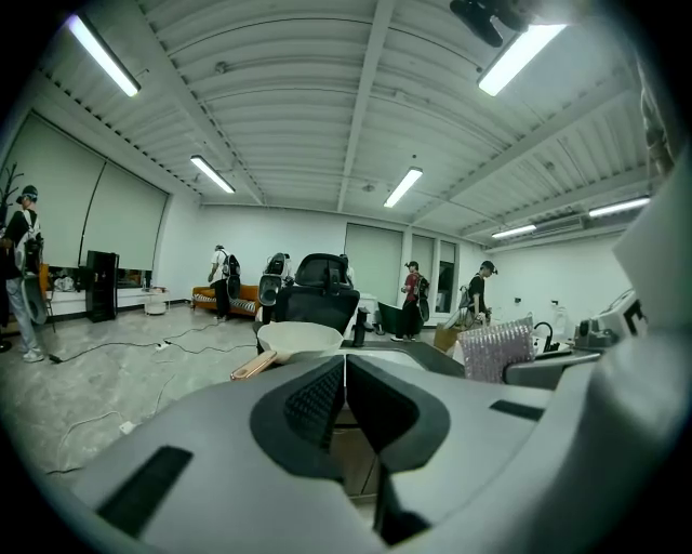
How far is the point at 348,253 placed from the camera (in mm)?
3999

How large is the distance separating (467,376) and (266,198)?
4408mm

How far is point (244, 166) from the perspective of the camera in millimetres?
2319

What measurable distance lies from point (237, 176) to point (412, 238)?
4.25 m

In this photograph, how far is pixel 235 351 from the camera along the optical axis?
1.78m

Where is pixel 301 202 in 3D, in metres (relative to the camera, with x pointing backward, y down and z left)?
(-3.647, -1.757, 1.027)

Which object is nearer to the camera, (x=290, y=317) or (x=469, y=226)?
(x=290, y=317)

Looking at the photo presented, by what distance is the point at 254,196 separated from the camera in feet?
10.16

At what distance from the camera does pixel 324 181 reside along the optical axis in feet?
9.22

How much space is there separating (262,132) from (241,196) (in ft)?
7.50

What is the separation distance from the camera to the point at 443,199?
2.63 meters

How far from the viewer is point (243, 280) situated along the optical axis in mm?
3600

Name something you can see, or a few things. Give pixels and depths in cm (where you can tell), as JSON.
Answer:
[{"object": "office chair", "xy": [323, 285], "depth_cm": 83.4}, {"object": "scrubber", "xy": [494, 350]}, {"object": "pan", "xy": [298, 335], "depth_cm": 65.4}]

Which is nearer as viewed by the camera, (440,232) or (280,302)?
(280,302)

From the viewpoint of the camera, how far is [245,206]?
3.60 meters

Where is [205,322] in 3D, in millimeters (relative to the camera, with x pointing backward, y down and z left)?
(-2403, 863, 2531)

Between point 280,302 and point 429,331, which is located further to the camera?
point 429,331

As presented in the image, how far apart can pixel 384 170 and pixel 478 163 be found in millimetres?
1422
